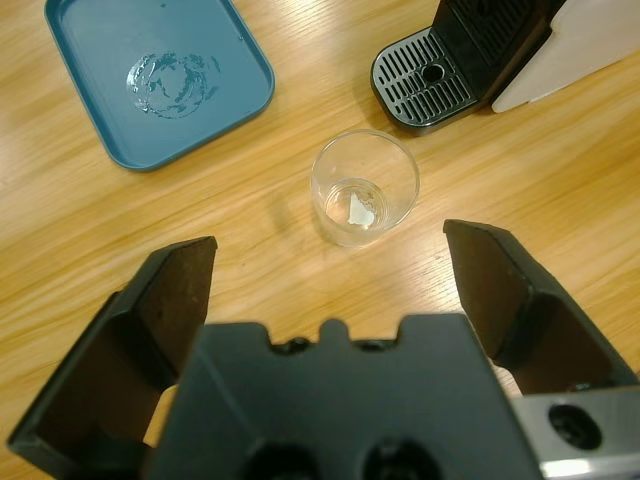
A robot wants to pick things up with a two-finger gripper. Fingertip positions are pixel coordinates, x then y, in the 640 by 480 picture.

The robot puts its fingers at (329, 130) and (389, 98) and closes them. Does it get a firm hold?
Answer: No

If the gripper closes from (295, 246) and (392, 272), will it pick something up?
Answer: No

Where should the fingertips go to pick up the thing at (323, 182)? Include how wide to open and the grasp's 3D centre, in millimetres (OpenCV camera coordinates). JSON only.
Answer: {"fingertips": [[308, 169], [417, 211]], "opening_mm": 90, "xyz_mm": [28, -53, 227]}

